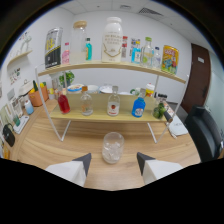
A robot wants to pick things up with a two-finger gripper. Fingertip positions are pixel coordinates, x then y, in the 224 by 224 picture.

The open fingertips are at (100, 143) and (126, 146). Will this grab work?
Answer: Yes

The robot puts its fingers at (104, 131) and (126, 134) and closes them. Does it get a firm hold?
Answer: No

